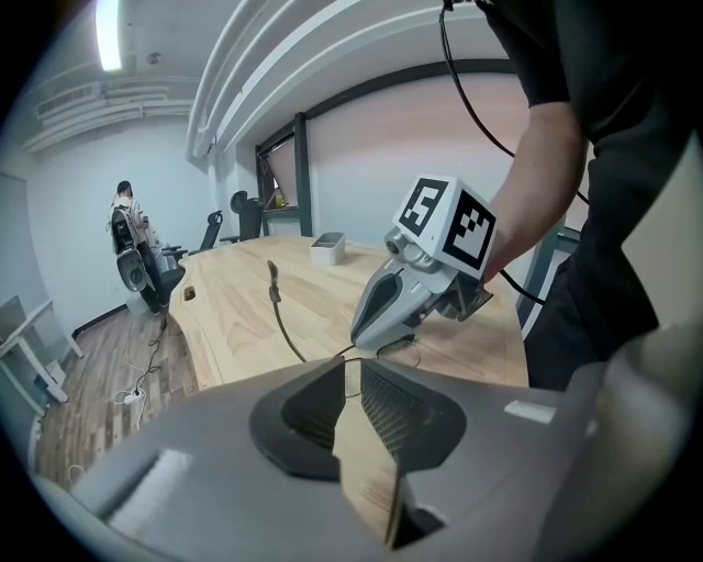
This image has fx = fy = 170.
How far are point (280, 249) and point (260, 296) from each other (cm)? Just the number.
47.2
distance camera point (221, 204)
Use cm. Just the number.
214.1
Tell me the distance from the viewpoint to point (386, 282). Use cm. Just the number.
19.9
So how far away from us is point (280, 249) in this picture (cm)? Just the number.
77.3
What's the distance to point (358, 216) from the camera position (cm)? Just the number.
123.8
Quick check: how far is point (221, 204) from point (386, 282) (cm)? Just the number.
311.5
